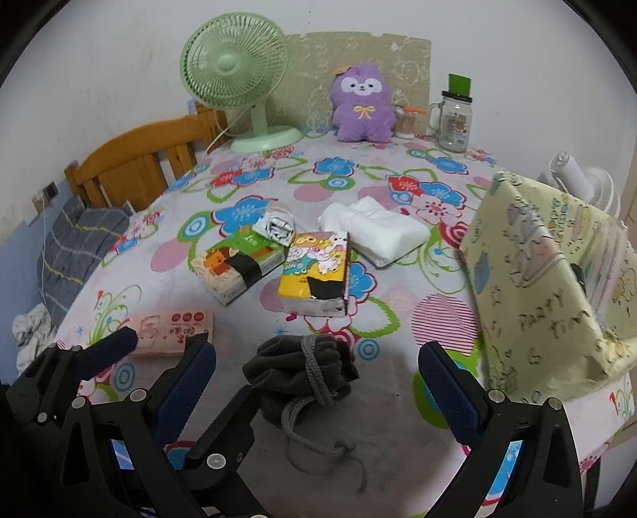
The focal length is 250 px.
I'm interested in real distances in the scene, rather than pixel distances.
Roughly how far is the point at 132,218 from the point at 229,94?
0.474 meters

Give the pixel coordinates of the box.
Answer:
(533, 279)

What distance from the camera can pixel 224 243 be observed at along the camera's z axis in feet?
0.688

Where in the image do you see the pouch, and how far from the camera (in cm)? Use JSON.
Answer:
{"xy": [298, 368], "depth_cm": 12.3}

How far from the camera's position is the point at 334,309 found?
17.3 centimetres

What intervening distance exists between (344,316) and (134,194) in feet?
3.241

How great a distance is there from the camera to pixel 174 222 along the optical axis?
0.983 ft

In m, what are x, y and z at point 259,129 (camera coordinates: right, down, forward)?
(-0.132, -0.331, 0.486)

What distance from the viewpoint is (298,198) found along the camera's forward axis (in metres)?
0.307

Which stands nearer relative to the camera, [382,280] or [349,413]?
[349,413]

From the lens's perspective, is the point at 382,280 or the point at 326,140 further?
the point at 326,140

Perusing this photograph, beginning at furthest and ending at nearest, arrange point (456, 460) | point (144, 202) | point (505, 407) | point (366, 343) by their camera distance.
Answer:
point (144, 202) > point (366, 343) > point (456, 460) > point (505, 407)

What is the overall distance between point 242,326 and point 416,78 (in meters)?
0.667

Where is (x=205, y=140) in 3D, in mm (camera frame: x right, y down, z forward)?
(-320, -384, 581)

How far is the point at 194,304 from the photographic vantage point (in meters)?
0.198

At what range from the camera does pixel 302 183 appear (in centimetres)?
33.7

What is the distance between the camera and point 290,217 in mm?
244

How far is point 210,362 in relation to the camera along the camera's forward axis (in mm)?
102

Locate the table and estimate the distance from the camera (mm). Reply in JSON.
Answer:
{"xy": [278, 458], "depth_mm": 113}

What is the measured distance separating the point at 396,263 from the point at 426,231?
4.6 centimetres
